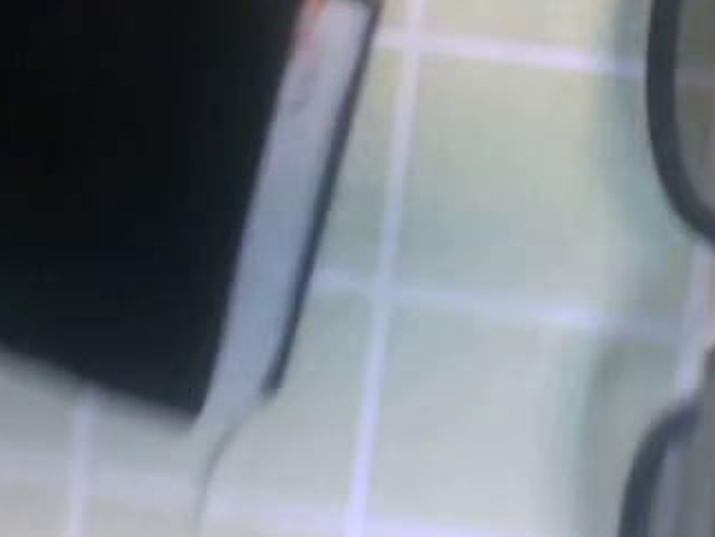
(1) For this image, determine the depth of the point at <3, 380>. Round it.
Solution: That's 9 in.
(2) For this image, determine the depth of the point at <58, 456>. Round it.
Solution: That's 10 in.
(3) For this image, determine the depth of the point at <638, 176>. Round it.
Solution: That's 8 in.
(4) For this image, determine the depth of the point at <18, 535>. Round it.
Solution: That's 10 in.
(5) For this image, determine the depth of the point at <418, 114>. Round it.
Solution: That's 9 in.
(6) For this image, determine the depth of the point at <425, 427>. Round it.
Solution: That's 9 in.
